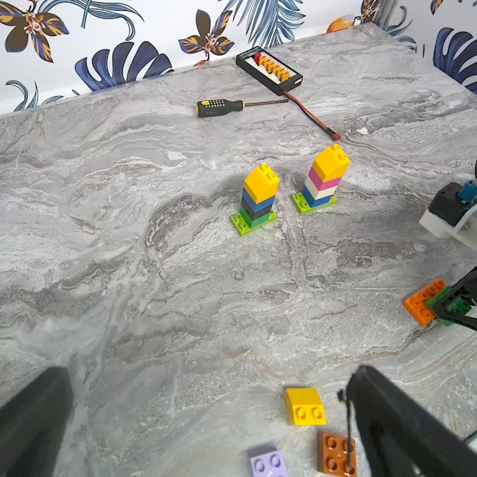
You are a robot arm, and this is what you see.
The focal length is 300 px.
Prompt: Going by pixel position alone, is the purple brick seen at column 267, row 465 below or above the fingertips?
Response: below

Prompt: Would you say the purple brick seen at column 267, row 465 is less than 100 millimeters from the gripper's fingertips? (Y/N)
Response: N

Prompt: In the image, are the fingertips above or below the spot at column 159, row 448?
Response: above

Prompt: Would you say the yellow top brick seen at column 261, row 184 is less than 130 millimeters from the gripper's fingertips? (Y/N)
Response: N

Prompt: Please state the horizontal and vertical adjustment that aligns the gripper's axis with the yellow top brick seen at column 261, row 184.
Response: 64 millimeters right; 54 millimeters down

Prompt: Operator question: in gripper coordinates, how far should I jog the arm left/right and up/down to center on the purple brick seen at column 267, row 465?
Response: 54 millimeters right; 243 millimeters down

